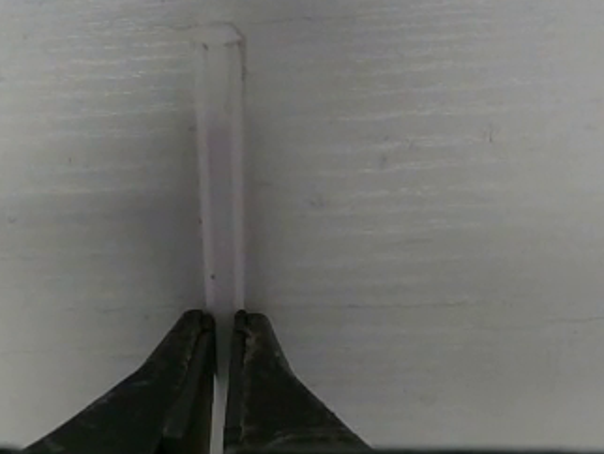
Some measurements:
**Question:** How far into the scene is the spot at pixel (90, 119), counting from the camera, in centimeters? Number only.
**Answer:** 13

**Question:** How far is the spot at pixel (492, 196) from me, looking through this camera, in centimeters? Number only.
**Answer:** 14

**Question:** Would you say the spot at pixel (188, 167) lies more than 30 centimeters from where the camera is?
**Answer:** no

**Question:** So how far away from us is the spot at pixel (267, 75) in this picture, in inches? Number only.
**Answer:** 5

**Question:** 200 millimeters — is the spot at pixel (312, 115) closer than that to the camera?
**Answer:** yes

